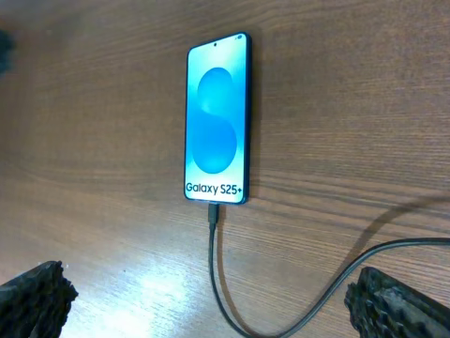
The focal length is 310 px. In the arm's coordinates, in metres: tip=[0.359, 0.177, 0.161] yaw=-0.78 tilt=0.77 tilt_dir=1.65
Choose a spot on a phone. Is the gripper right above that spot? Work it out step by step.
Phone: pixel (218, 59)
Where the gripper would land: (344, 223)
Error right in the picture: about -0.111 m
Error up in the picture: about 0.149 m
Picture right, in the arm's axes = (cos(yaw), sin(yaw)) = (cos(-0.78), sin(-0.78)) = (0.711, -0.703)
Picture up, in the arm's axes = (-sin(yaw), cos(yaw)) = (0.703, 0.711)
Move = error right * picture right + error up * picture up = -0.111 * (0.711, -0.703) + 0.149 * (0.703, 0.711) = (0.026, 0.184) m
Target = tip + move = (0.359, 0.177) + (0.026, 0.184) = (0.385, 0.361) m
Length of the move = sqrt(0.026^2 + 0.184^2) = 0.186 m
Lined up (within 0.02 m)? 0.186 >= 0.02, so no
